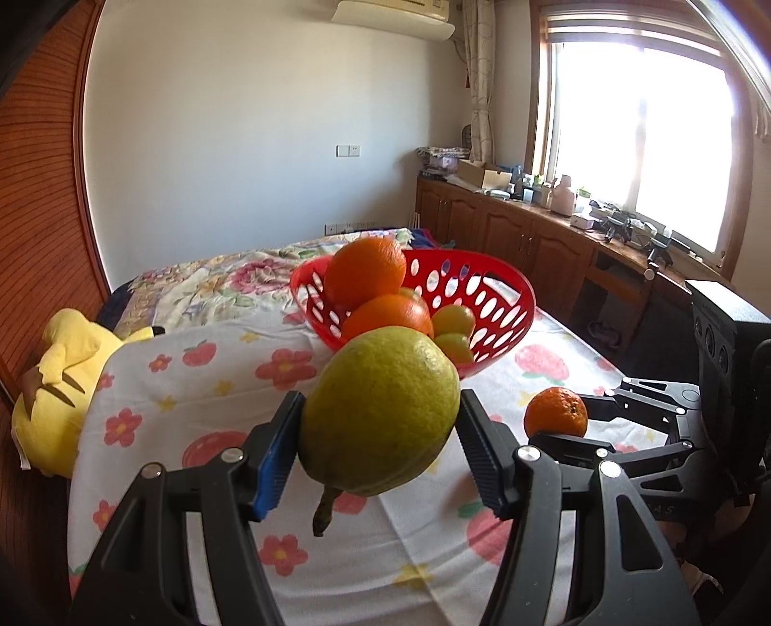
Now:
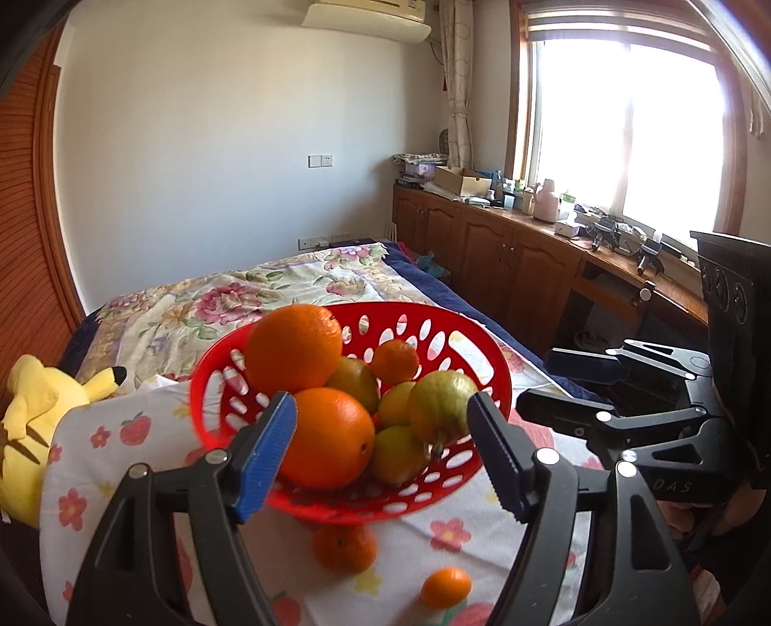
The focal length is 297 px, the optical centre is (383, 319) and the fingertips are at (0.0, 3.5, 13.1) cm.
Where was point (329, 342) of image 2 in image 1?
[399, 264]
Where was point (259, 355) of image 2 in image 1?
[344, 270]
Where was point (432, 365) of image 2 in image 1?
[470, 298]
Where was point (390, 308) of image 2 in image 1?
[436, 254]
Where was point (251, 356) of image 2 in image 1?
[331, 276]
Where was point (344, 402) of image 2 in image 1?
[413, 303]
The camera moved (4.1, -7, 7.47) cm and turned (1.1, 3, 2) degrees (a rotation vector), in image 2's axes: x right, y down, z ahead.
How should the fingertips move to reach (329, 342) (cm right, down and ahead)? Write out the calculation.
Same point in image 1: (399, 264)
Lens distortion: small
With the camera's turn undone = (399, 264) rotated by (-1.1, -3, -2) degrees = (382, 270)
Parallax in y = 270 − 342 = -72 px
Pixels from centre = 270 − 319 = -49 px
Depth = (focal length × move down − pixels from centre × move ahead) ÷ parallax = (297 × (-7) − (-49) × 7.47) ÷ (-72) = (-2079 − (-366.03)) ÷ (-72) = -1712.97 ÷ (-72) = 23.8 cm
Right of the camera = (x − centre x) × depth ÷ focal length = (329 − 383) × 23.8 ÷ 297 = -4.3 cm
Down from the camera = (y − centre y) × depth ÷ focal length = (342 − 319) × 23.8 ÷ 297 = 1.8 cm
From the fingertips = (right, down, depth) − fingertips = (-4.3, 1.8, 23.8) − (0.0, 3.5, 13.1) = (-4.3, -1.7, 10.7) cm
Would closing now pinch that exact spot? no
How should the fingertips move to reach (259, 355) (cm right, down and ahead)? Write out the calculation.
Same point in image 1: (344, 270)
Lens distortion: small
With the camera's turn undone = (344, 270) rotated by (-1.1, -3, -2) degrees = (327, 277)
Parallax in y = 277 − 355 = -78 px
Pixels from centre = 277 − 319 = -42 px
Depth = (focal length × move down − pixels from centre × move ahead) ÷ parallax = (297 × (-7) − (-42) × 7.47) ÷ (-78) = (-2079 − (-313.74)) ÷ (-78) = -1765.26 ÷ (-78) = 22.6 cm
Right of the camera ≈ -10.1 cm
Down from the camera ≈ 2.9 cm
From the fingertips = (right, down, depth) − fingertips = (-10.1, 2.9, 22.6) − (0.0, 3.5, 13.1) = (-10.1, -0.6, 9.5) cm
Would closing now pinch that exact spot? no
